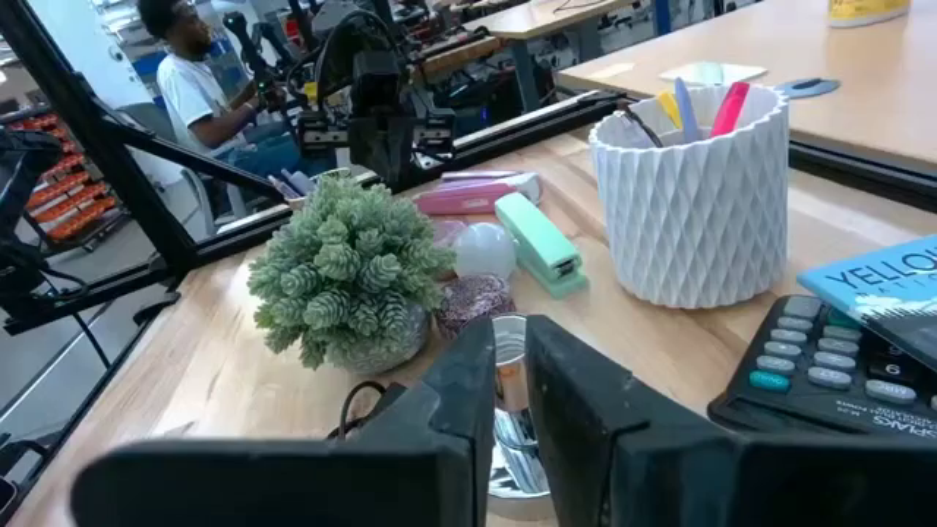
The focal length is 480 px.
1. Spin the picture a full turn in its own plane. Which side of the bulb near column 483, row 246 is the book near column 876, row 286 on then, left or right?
right
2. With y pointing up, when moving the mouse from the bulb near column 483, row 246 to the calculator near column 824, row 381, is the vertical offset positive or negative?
negative
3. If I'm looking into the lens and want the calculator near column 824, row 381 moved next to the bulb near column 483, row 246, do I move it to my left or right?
right
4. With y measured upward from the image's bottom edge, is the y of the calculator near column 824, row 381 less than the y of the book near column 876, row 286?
yes
